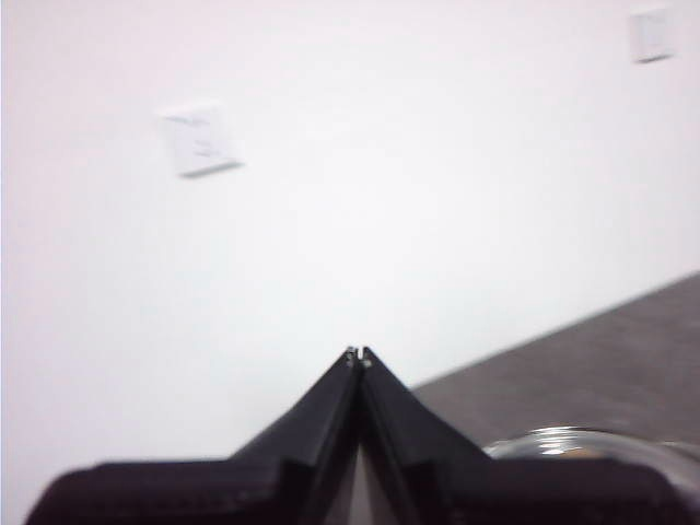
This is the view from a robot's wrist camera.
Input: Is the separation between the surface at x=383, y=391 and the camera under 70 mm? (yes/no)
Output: No.
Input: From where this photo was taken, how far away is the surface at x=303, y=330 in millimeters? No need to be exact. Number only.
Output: 854
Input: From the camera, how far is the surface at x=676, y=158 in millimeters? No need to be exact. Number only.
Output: 1022
